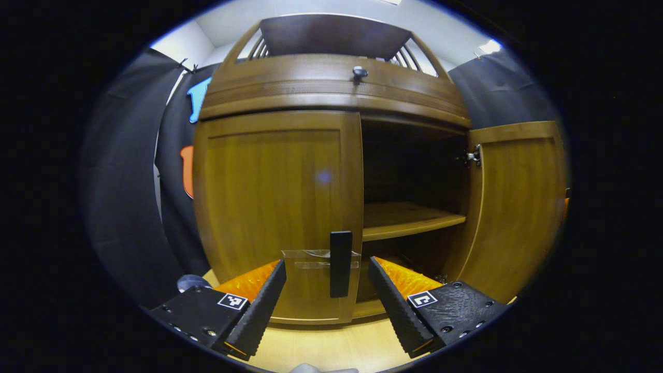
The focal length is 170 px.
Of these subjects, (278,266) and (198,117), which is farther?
(198,117)

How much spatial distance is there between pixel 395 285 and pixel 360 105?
25.7cm

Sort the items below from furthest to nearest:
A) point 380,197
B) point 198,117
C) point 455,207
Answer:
1. point 380,197
2. point 455,207
3. point 198,117

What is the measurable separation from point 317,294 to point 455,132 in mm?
455

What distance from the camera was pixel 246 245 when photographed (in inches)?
8.57

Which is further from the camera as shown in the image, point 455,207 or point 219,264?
point 455,207

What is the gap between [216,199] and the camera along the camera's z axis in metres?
0.20

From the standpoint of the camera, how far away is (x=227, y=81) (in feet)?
0.62

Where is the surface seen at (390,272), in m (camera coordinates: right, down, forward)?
(0.050, 0.079, 0.113)

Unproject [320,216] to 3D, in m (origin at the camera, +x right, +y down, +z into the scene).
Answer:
(-0.013, 0.046, 0.228)

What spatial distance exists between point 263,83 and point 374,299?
0.61m

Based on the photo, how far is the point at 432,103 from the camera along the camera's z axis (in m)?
0.24

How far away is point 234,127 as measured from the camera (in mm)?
199

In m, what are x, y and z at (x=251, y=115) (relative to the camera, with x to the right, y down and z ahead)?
(-0.115, -0.121, 0.201)

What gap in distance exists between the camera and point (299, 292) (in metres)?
0.24

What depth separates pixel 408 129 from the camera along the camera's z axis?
0.28 meters

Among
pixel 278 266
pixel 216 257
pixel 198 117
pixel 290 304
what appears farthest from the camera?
pixel 290 304

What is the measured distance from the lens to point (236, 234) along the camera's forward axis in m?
0.21

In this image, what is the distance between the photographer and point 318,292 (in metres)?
0.24

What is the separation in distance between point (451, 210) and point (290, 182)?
37.4cm

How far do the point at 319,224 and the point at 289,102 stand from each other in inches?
8.06

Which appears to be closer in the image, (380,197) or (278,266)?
(278,266)

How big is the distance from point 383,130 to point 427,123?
0.10 m
